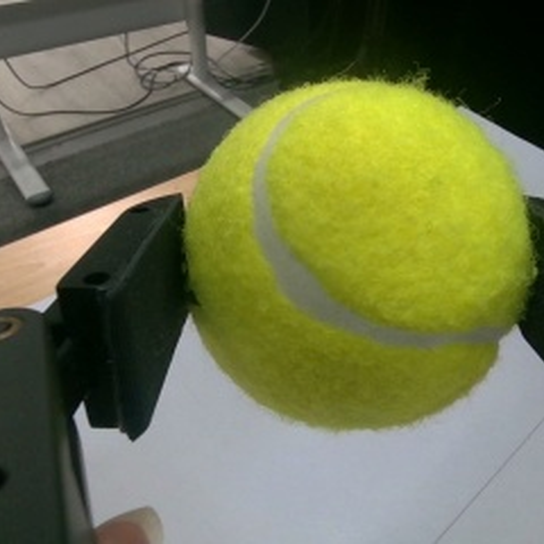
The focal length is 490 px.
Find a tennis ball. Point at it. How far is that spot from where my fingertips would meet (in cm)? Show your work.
Where the fingertips would meet: at (338, 250), depth ≈ 10.8 cm
Tennis ball: at (359, 248), depth ≈ 8.3 cm
Ahead = object depth - fingertip depth = 8.3 - 10.8 = -2.5 cm
Right of the fingertips ≈ 0.2 cm
Down from the fingertips ≈ 0.1 cm
Distance = √(ahead² + right² + down²) = √((-2.5)² + 0.2² + 0.1²) = 2.5 cm
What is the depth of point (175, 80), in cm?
205.8
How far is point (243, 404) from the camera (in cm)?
32.0
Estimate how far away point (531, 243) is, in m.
0.099
